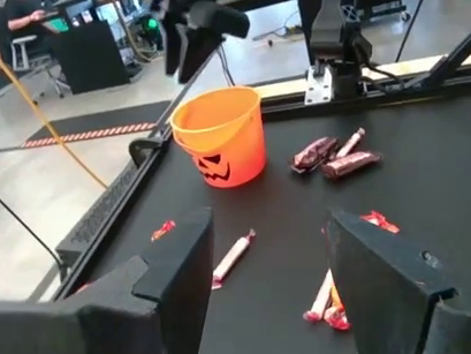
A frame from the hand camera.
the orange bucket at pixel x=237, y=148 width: 0.125 metres
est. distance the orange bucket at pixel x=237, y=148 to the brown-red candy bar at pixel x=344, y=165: 0.157 metres
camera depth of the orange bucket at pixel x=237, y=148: 0.555 metres
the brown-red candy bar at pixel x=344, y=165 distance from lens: 0.533 metres
